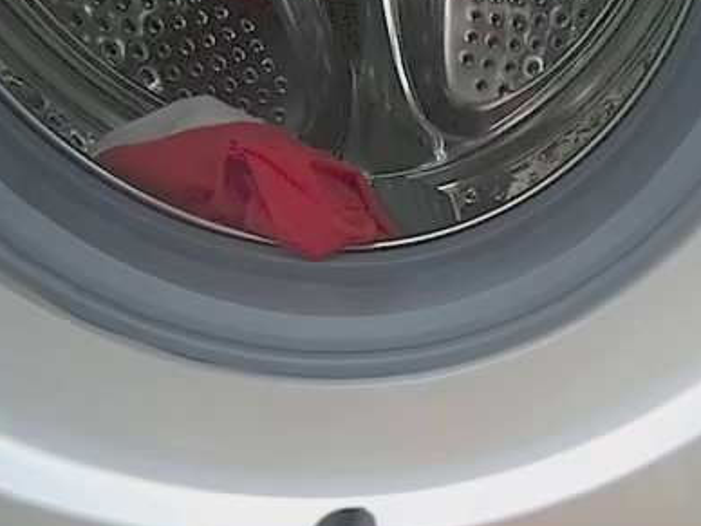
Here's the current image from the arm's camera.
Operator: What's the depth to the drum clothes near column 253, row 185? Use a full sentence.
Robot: From the lens, the drum clothes near column 253, row 185 are about 37.5 cm away.
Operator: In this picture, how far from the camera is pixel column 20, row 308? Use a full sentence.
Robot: The scene depth at pixel column 20, row 308 is 32.0 cm.
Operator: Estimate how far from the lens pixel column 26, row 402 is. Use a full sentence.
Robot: Pixel column 26, row 402 appears at a camera distance of 33.8 cm.
